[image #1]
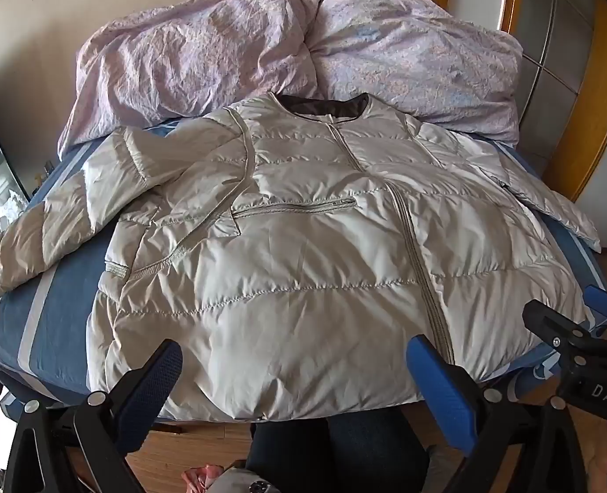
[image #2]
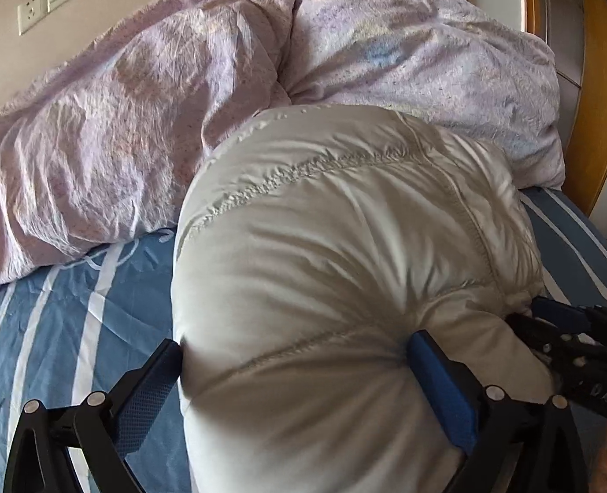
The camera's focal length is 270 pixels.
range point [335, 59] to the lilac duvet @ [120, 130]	0.27 m
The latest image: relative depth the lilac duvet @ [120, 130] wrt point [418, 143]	0.07 m
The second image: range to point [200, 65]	0.24 m
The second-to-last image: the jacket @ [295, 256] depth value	0.23 m
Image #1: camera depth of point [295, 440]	0.36 m
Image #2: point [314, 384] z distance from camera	0.09 m
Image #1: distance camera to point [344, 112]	0.49 m
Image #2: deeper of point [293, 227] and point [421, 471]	point [293, 227]
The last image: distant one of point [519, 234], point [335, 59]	point [335, 59]
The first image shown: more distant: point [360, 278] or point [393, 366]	point [360, 278]
